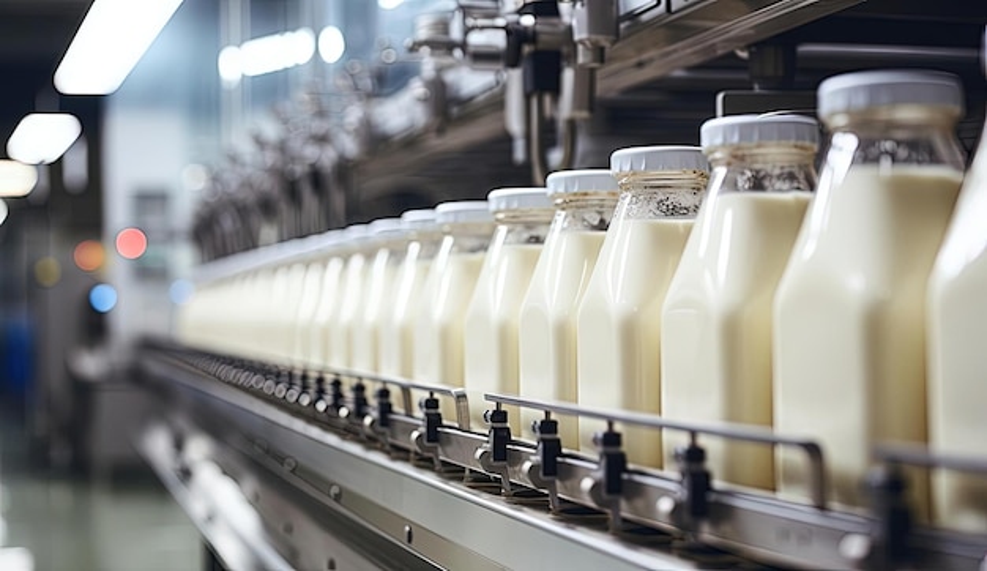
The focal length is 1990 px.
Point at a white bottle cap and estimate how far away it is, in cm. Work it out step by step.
Pixel: (890, 90)
Endpoints: (819, 93), (960, 87)
Apparent span = sqrt((960 - 819)^2 + (93 - 87)^2) = 141 px
Actual span: about 6.1 cm
Depth = focal length * actual span / apparent span = 1990 * 6.1 / 141 = 86.1 cm
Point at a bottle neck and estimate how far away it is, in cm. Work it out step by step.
Pixel: (894, 139)
Endpoints: (830, 139), (957, 139)
Apparent span = 957 - 830 = 127 px
Actual span: about 5.7 cm
Depth = focal length * actual span / apparent span = 1990 * 5.7 / 127 = 89.3 cm
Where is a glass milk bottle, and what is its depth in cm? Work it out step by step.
Pixel: (867, 276)
Endpoints: (830, 497), (899, 71)
Apparent span = sqrt((899 - 830)^2 + (497 - 71)^2) = 432 px
Actual span: about 18.7 cm
Depth = focal length * actual span / apparent span = 1990 * 18.7 / 432 = 86.1 cm
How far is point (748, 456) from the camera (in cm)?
93.0
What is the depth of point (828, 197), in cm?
89.1
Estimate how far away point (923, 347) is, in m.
0.843
